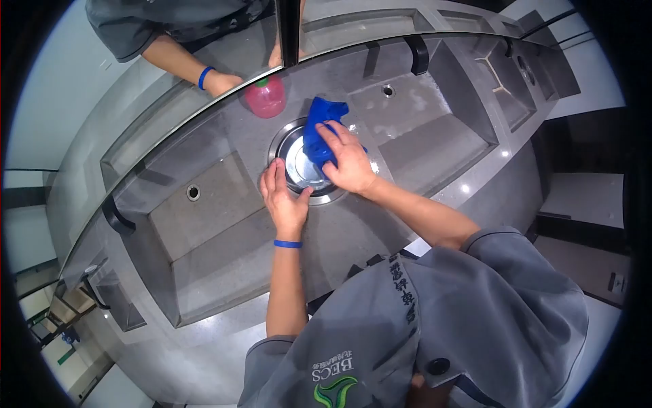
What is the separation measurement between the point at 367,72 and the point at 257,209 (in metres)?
0.577

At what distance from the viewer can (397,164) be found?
62.6cm

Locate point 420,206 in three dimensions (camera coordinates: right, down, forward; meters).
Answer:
(0.176, 0.009, 0.343)

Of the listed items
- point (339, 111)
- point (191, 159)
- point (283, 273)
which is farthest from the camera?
point (191, 159)

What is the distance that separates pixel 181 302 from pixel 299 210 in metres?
0.565

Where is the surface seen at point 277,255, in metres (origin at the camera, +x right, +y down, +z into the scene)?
(-0.087, 0.106, 0.395)

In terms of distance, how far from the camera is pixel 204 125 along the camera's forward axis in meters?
0.434

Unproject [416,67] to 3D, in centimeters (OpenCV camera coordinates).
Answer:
(22.1, -31.4, 37.8)

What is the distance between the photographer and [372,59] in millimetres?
516

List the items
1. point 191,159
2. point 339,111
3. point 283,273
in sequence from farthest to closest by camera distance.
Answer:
point 191,159
point 339,111
point 283,273

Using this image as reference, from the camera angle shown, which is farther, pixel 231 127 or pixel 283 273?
pixel 231 127

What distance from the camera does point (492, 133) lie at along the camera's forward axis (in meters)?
0.550

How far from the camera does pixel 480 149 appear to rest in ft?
1.943

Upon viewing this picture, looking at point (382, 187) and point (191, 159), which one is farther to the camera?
point (191, 159)

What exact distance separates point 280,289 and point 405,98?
75.8 centimetres

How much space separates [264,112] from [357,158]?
234 mm

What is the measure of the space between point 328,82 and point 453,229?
0.437m

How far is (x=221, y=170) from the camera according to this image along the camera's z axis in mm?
617

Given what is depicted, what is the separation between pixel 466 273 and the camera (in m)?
0.179

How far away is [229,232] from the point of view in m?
0.622

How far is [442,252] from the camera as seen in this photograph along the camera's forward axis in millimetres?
263

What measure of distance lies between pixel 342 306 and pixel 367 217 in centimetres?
26.0
